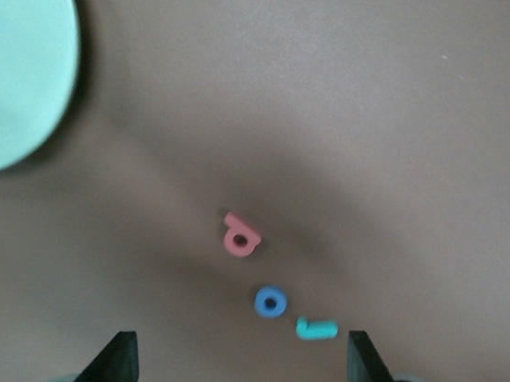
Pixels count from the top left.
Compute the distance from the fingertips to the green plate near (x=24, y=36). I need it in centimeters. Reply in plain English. 25.0 centimeters in a straight line.
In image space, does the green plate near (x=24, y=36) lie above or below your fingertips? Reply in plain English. In the picture, the green plate near (x=24, y=36) is above the fingertips.
